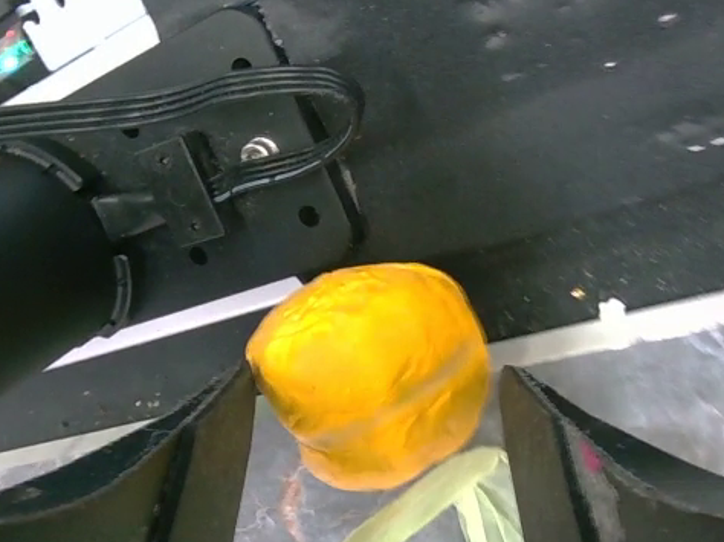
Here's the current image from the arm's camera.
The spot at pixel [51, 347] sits 16.6 cm from the camera.
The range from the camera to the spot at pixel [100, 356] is 25.1 cm.
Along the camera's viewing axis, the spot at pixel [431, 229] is 16.5 cm out.
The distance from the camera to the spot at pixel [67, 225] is 16.7 cm.
